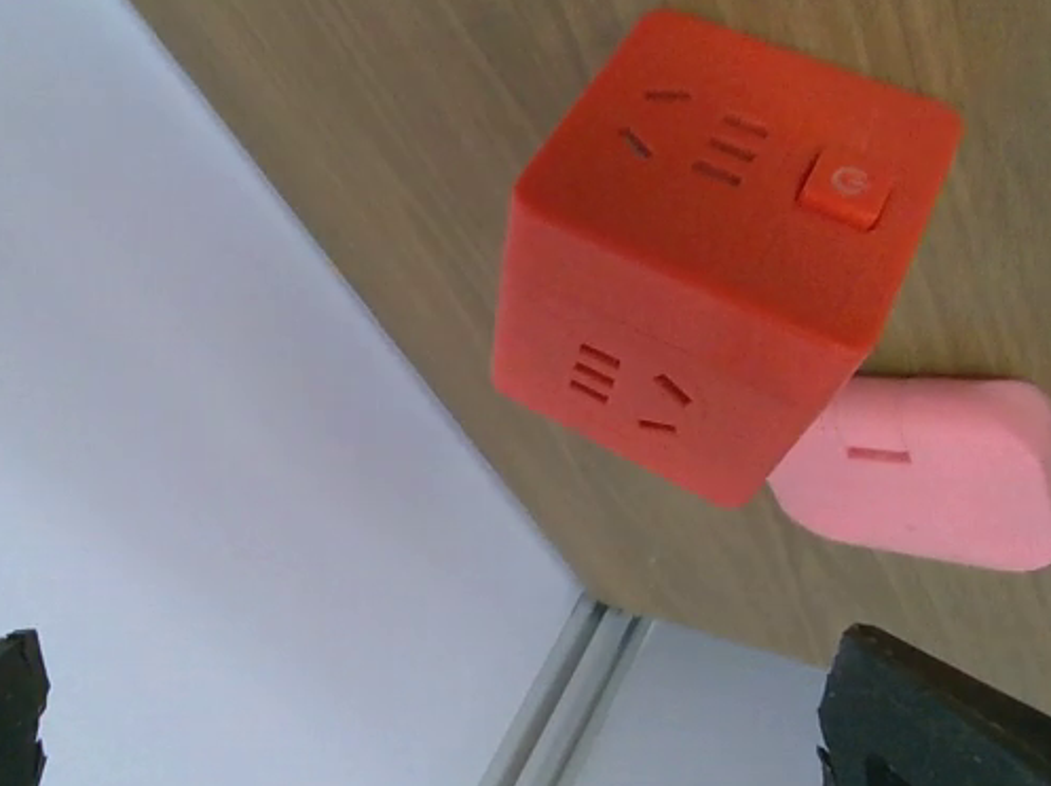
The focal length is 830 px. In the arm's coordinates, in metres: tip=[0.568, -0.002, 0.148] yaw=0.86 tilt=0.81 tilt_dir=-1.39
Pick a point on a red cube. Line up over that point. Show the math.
Red cube: at (703, 273)
Going straight down, the gripper lands at: (708, 233)
Offset right in the image: about 0.003 m
Offset up in the image: about 0.000 m
Image right, in the arm's axes = (cos(yaw), sin(yaw)) = (cos(0.86), sin(0.86)) = (0.652, 0.758)
Image up, in the arm's axes = (-sin(yaw), cos(yaw)) = (-0.758, 0.652)
Move = offset right * image right + offset up * image up = 0.003 * (0.652, 0.758) + 0.000 * (-0.758, 0.652) = (0.002, 0.002) m
Target = tip + move = (0.568, -0.002) + (0.002, 0.002) = (0.570, 0.000) m
Length of the move = sqrt(0.002^2 + 0.002^2) = 0.003 m
Lined up before moving (within 0.02 m)? 0.003 < 0.02, so yes
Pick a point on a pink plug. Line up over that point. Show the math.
Pink plug: at (925, 472)
Going straight down, the gripper lands at: (708, 233)
Offset right in the image: about 0.063 m
Offset up in the image: about -0.078 m
Image right, in the arm's axes = (cos(yaw), sin(yaw)) = (cos(0.86), sin(0.86)) = (0.652, 0.758)
Image up, in the arm's axes = (-sin(yaw), cos(yaw)) = (-0.758, 0.652)
Move = offset right * image right + offset up * image up = 0.063 * (0.652, 0.758) + (-0.078) * (-0.758, 0.652) = (0.100, -0.003) m
Target = tip + move = (0.568, -0.002) + (0.100, -0.003) = (0.668, -0.005) m
Length of the move = sqrt(0.100^2 + (-0.003)^2) = 0.100 m
Lined up before moving (within 0.02 m)? 0.100 >= 0.02, so no
